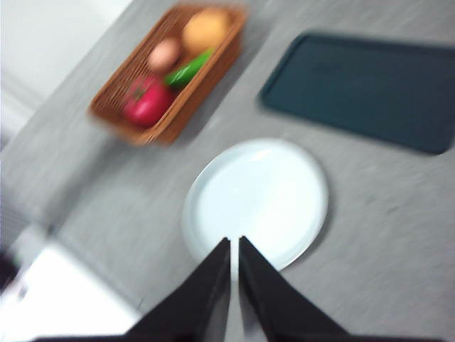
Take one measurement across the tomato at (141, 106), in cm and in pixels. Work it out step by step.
Actual size ≈ 8.0 cm
Edge pixels: (130, 121), (161, 82)
Size in the image = √((161 - 130)² + (121 - 82)²) = 50 px
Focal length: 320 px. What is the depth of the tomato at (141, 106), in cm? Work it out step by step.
Depth = focal length · actual size / size in the image = 320 · 8.0 / 50 = 51.2 cm
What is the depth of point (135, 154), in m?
0.559
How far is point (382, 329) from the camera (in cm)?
30.8
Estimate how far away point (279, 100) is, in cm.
48.4
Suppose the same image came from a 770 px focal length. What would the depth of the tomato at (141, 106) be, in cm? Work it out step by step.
Depth = focal length · actual size / size in the image = 770 · 8.0 / 50 = 123.2 cm
